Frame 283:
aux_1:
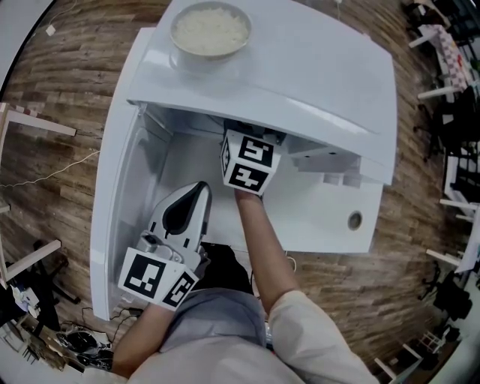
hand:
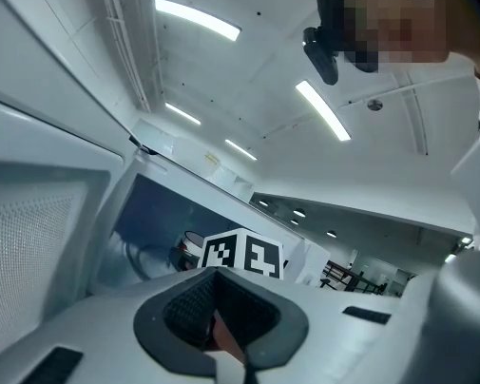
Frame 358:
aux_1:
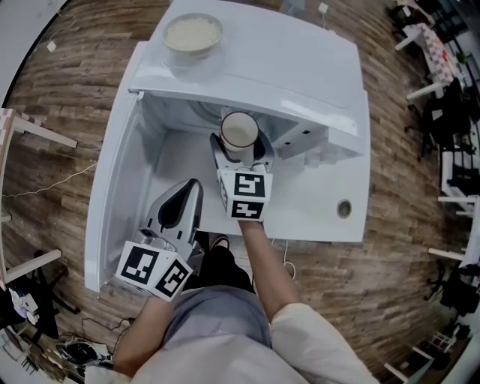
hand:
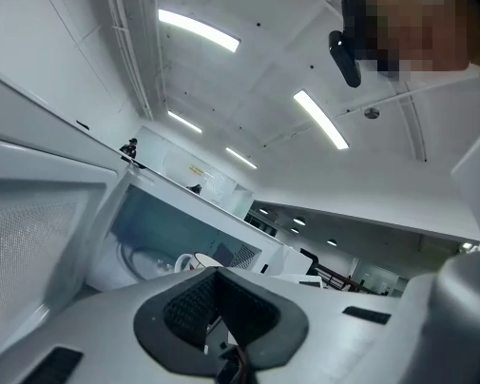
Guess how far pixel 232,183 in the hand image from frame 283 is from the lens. Maybe 5.59 m.
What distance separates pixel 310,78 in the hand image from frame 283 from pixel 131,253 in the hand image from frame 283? About 3.32 m apart.
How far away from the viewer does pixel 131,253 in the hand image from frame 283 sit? Approximately 0.23 m.
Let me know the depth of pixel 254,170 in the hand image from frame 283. The camera is 5.79 m from pixel 254,170 in the hand image from frame 283.
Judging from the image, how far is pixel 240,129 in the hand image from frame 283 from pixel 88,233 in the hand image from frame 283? Roughly 5.40 m in a straight line.
